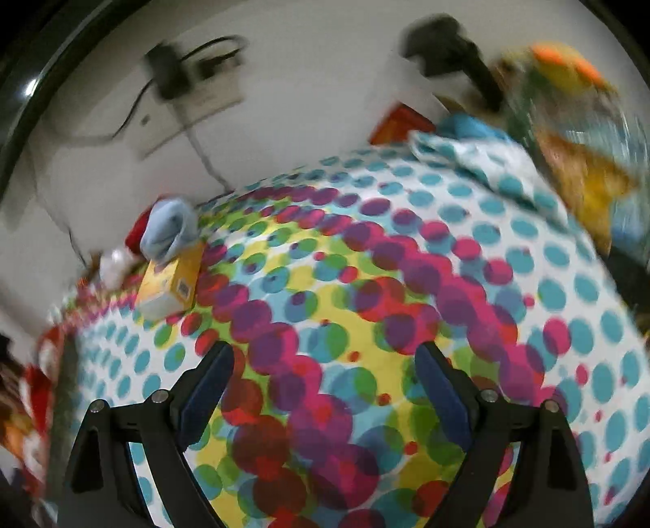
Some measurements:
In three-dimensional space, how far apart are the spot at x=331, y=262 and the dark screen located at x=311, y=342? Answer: not in this picture
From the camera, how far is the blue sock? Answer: 18.7 cm
